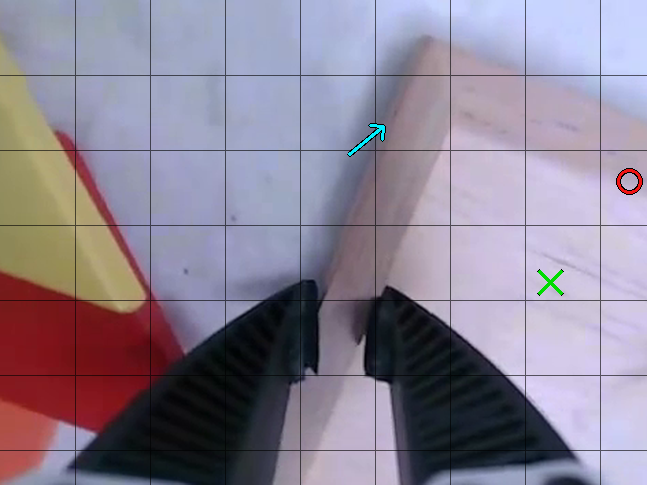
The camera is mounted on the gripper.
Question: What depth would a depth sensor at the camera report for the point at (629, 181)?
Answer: 4.5 in.

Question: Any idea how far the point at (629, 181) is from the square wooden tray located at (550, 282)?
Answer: 1.0 in.

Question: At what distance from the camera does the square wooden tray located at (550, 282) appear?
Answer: 5.0 in.

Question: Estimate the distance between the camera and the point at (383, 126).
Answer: 4.4 in.

